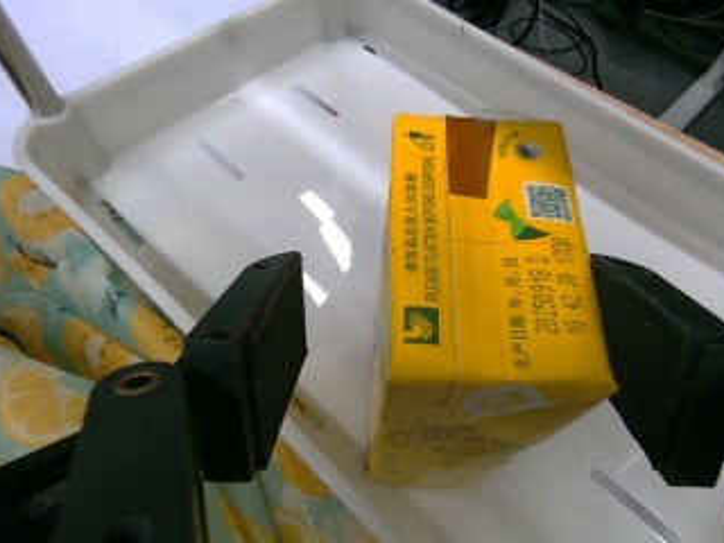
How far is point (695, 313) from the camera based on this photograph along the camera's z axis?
66mm

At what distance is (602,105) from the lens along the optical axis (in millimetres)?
222

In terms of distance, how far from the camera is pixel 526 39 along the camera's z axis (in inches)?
58.48

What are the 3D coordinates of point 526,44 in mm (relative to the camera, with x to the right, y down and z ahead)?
(506, -701, 1474)

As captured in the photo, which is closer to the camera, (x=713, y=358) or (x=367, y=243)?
(x=713, y=358)

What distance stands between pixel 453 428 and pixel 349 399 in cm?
8.9

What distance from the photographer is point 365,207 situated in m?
0.236

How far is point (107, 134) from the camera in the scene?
239mm

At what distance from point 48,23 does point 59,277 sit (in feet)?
0.848

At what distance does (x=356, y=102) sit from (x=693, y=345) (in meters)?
0.240

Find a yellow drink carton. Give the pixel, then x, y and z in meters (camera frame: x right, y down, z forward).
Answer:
(480, 295), at (0.022, 0.004, 0.089)

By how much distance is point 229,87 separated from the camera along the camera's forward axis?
27.1 cm

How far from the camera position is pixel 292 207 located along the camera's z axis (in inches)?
9.28

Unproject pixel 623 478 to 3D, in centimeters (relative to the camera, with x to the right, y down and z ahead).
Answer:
(9.4, 7.4, 16.9)

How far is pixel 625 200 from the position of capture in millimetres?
235

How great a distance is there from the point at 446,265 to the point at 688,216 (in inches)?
7.46

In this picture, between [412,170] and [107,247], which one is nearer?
[412,170]

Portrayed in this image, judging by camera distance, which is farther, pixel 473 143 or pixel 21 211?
pixel 21 211
